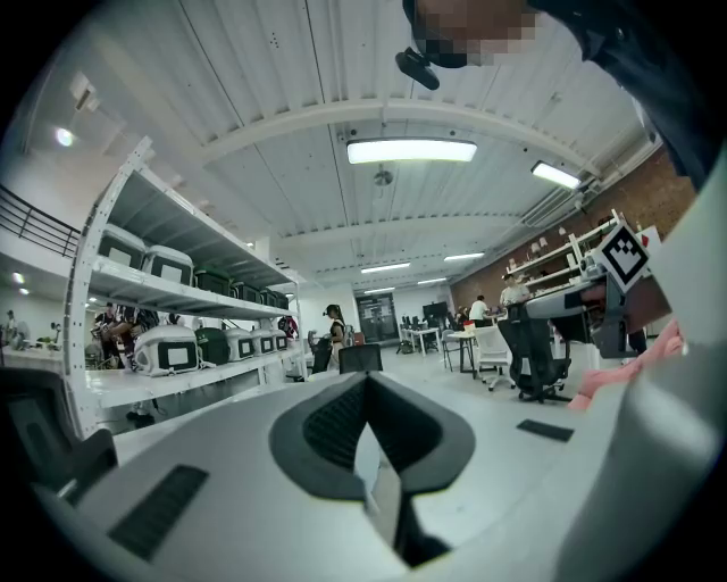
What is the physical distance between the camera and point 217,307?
986 mm

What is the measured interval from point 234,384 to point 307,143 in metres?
4.219

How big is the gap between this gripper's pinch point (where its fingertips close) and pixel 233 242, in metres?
1.301

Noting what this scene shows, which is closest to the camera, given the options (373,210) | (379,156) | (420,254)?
(379,156)

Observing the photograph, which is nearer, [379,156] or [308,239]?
[379,156]

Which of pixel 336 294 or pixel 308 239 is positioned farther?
pixel 336 294

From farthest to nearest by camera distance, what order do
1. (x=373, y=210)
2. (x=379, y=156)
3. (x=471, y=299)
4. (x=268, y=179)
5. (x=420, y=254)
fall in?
(x=471, y=299) → (x=420, y=254) → (x=373, y=210) → (x=268, y=179) → (x=379, y=156)

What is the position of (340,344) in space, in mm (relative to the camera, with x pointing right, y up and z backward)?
(-381, -906, -2683)

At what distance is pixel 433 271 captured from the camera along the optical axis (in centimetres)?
536.3

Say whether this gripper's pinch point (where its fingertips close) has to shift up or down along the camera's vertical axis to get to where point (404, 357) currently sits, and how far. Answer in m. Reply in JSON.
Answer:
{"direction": "down", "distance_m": 2.006}

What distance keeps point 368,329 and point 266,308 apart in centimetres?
463.1

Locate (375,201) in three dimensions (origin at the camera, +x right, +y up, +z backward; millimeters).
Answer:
(168, 1263, -2316)

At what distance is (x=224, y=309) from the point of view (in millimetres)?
1074

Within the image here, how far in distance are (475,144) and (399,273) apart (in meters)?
4.296

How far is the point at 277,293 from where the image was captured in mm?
1802

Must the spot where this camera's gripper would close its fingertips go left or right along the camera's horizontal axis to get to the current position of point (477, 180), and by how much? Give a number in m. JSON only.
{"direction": "right", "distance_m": 1.633}

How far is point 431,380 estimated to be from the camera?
274.8 centimetres

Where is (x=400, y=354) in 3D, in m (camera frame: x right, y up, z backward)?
(1.234, -2.194, -5.505)

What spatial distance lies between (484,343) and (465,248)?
3.351 metres

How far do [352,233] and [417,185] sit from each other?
4.168ft

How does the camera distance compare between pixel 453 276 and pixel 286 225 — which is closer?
pixel 286 225

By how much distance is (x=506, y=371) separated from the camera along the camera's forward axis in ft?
6.780

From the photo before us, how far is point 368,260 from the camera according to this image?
4.537 m

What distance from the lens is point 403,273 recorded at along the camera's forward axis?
5317mm

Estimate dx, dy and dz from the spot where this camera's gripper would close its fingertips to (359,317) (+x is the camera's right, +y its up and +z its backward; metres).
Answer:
(-0.152, -0.923, -5.664)

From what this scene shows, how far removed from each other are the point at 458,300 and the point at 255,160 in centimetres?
663.6

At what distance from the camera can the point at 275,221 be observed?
93.06 inches
